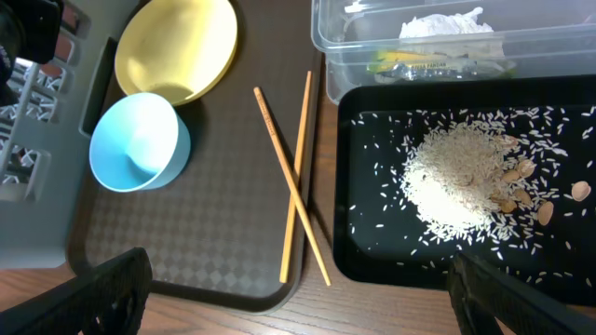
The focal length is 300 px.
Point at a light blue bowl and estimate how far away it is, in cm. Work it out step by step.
Position in the image: (140, 152)
Edges: (90, 148), (188, 135)
Size in pixels = sqrt((188 - 90)**2 + (148 - 135)**2) = 99 px
True size ~ 11.7 cm
Depth = focal length * true size / size in pixels = 300 * 11.7 / 99 = 35.5 cm
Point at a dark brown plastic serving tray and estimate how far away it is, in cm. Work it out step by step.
Position in the image: (375, 260)
Edges: (336, 190), (570, 190)
Size in pixels = 570 - 336 = 234 px
True size ~ 21.0 cm
Depth = focal length * true size / size in pixels = 300 * 21.0 / 234 = 26.9 cm
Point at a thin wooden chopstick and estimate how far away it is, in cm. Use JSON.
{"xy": [282, 159], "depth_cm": 33.4}
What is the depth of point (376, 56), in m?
0.27
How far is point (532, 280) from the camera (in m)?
0.26
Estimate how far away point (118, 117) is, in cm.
37.0
